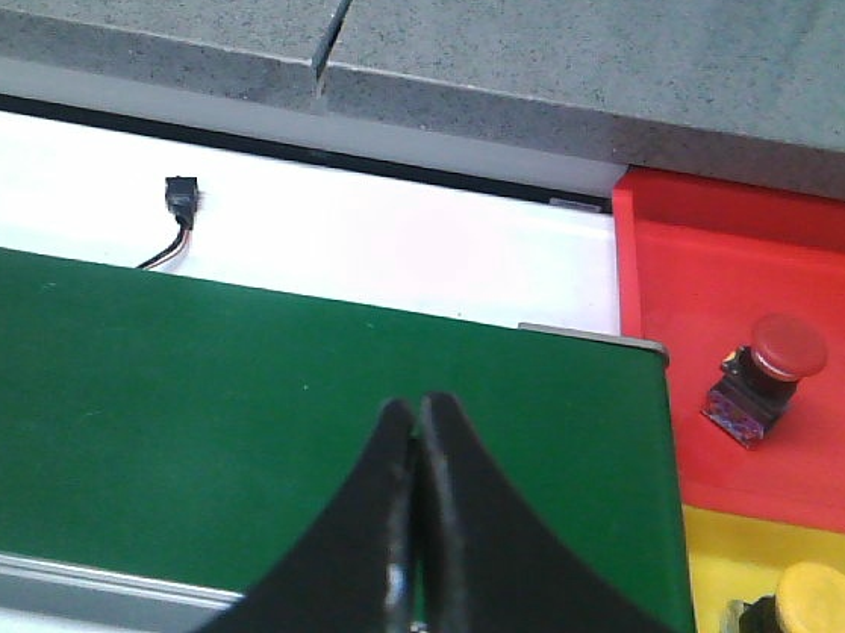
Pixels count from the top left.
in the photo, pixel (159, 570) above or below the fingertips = Below.
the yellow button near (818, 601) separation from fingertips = 264 mm.
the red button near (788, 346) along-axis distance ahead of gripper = 246 mm.
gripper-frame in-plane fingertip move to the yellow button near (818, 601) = 157 mm right / 164 mm down.
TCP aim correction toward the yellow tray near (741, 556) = 160 mm right / 207 mm down.
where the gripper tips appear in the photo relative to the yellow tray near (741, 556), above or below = Above.
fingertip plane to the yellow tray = 206 mm.
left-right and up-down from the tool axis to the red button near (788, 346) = 186 mm right / 109 mm down.
